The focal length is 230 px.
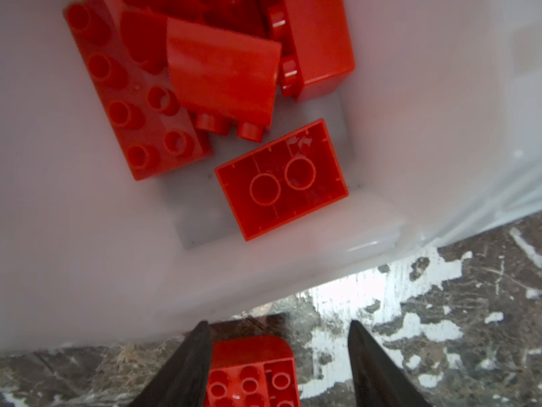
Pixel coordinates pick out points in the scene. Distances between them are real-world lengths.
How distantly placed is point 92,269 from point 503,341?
0.805 ft

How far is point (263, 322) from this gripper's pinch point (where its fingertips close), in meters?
0.041

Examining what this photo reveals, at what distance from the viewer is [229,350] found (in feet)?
0.415

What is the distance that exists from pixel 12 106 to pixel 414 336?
0.243 metres

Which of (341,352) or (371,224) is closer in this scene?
(371,224)

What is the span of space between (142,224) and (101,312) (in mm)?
56

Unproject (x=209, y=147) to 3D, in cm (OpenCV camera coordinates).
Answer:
(-2.8, -2.4, 10.4)

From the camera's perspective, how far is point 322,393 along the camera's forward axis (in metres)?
0.142

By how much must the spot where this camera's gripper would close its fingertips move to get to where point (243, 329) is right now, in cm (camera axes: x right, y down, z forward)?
(-1.9, 1.9, 3.9)

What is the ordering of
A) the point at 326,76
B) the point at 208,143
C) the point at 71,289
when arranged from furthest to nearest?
the point at 71,289
the point at 208,143
the point at 326,76

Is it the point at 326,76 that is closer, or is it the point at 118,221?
the point at 326,76

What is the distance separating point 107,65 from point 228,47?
0.190 feet

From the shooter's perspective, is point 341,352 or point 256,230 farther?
point 341,352

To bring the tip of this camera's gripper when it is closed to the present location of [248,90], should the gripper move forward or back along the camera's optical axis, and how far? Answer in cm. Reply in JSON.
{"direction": "back", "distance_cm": 2.8}

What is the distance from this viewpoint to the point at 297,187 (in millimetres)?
94

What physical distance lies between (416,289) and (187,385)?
4.90 inches

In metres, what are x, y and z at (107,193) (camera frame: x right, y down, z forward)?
(-0.084, -0.005, 0.120)

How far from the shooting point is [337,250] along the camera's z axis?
78 mm

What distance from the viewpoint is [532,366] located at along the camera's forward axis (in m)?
0.138

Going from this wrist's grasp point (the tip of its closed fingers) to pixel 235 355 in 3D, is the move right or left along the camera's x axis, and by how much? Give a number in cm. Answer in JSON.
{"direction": "left", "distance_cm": 2.2}

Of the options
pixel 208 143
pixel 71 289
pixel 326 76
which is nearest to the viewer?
pixel 326 76

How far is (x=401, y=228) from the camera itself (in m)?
0.074

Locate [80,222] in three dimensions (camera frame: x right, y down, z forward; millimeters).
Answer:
(-100, 9, 123)

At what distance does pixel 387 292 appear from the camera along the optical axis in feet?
0.424

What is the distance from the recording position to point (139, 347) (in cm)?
13.6

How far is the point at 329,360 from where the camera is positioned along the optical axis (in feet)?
0.451

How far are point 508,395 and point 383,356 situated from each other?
0.507 feet
